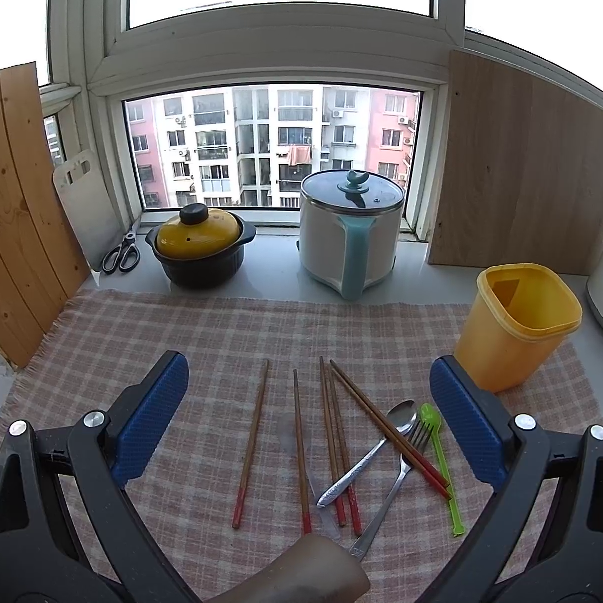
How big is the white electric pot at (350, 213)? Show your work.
True size ≈ 19.7 cm
Edge pixels: (344, 297), (354, 170)
Size in pixels = √((354 - 344)² + (297 - 170)²) = 127 px
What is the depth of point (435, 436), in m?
0.296
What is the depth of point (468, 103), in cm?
41.4
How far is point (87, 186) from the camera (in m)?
0.488
